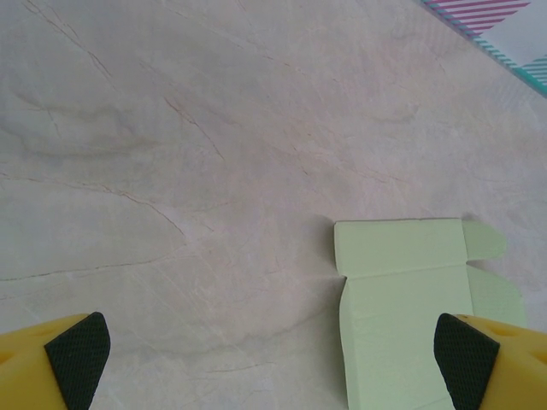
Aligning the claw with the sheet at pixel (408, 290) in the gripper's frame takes 113 millimetres right and 107 millimetres down.
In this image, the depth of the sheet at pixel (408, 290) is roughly 269 millimetres.
